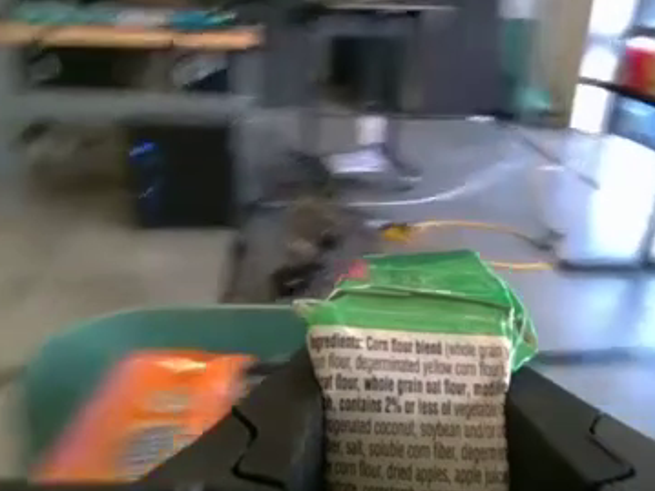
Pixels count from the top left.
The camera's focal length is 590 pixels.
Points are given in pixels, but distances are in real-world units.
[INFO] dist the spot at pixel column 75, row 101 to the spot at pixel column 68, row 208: 0.55 m.
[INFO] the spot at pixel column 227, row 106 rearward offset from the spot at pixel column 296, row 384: 2.64 m.
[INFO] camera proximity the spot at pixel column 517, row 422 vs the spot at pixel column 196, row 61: The spot at pixel column 517, row 422.
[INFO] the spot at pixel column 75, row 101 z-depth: 2.65 m.
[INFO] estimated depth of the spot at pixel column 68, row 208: 2.91 m.
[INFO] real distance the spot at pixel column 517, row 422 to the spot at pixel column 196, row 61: 2.87 m.
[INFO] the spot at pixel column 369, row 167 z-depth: 3.23 m.
